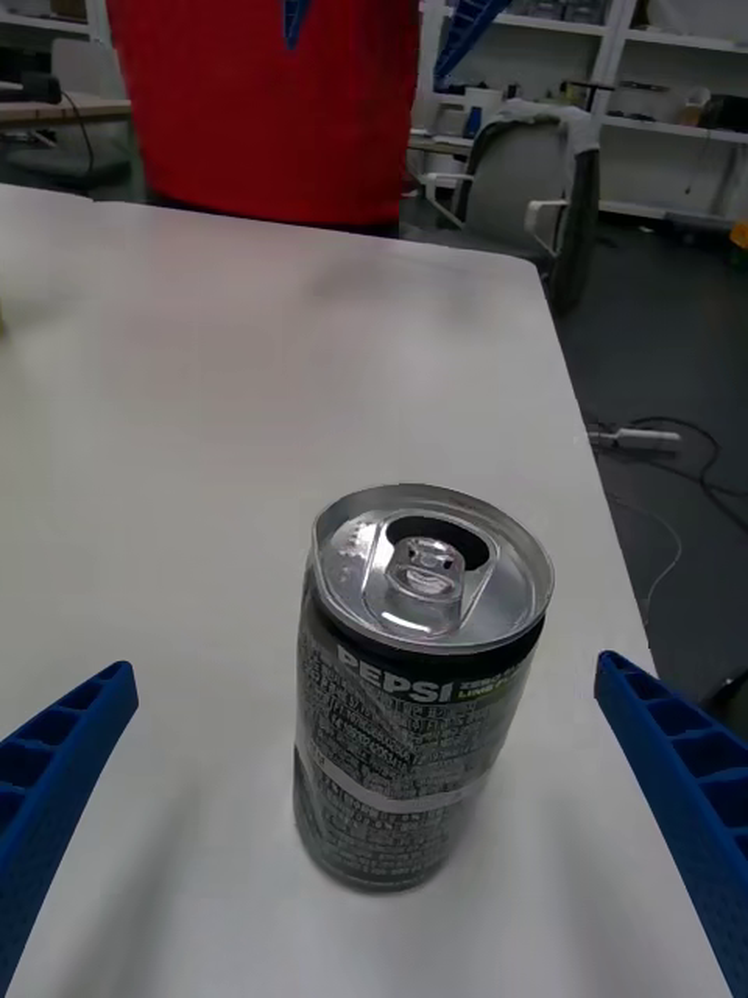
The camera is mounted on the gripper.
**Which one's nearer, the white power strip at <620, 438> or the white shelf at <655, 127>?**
Pretty sure it's the white power strip.

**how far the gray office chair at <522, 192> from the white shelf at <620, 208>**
About 333 centimeters.

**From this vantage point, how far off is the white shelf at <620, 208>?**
Approximately 512 centimeters.

